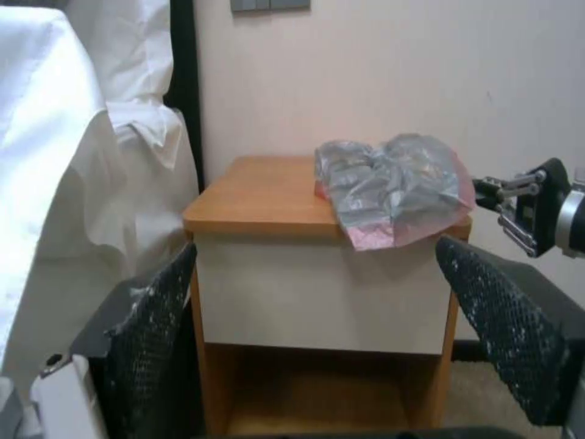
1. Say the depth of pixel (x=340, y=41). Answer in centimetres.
65.1
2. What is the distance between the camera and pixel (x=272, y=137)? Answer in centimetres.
71.5
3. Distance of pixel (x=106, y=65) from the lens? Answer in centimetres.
47.9
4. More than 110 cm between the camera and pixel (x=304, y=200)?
no
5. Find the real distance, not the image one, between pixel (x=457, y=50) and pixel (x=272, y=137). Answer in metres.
0.431
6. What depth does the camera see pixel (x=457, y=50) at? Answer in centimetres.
64.1
